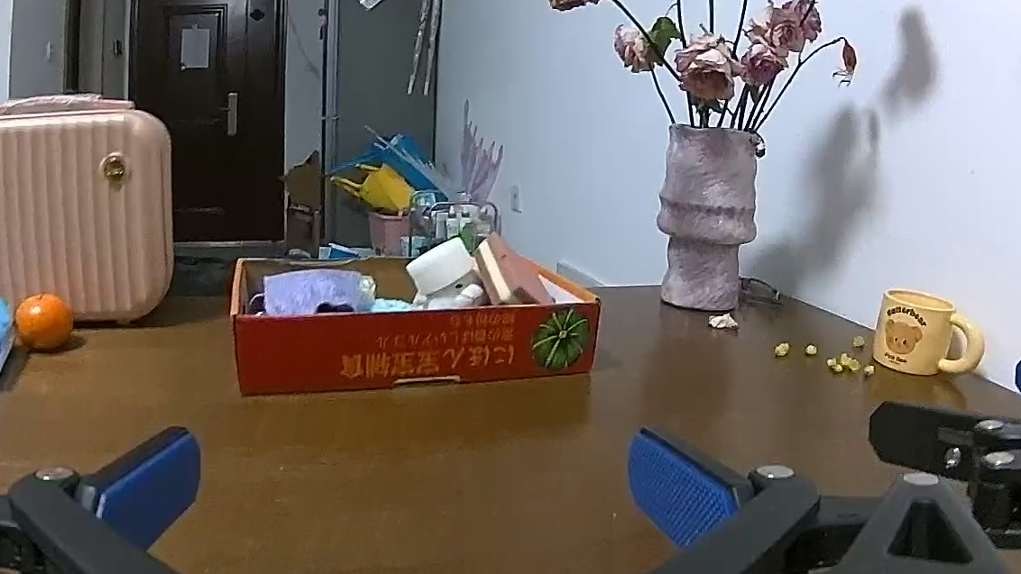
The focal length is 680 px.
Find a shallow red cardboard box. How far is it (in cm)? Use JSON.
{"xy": [416, 356], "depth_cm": 57.7}
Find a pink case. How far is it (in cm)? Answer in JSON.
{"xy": [46, 216], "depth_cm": 65.8}
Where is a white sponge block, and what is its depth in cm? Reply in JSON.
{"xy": [443, 268], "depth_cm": 63.6}
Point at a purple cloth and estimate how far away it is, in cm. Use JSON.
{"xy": [312, 290], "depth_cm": 59.5}
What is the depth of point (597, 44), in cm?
160.4
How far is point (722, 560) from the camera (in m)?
0.07
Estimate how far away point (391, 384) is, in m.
0.58
